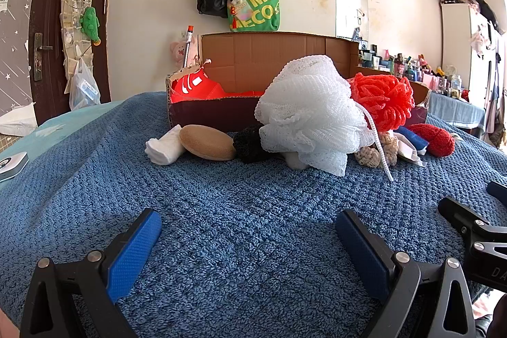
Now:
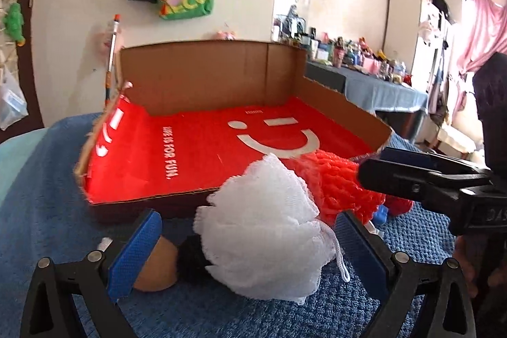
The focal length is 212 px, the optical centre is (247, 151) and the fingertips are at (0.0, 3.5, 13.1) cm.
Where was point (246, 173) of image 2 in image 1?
[294, 67]
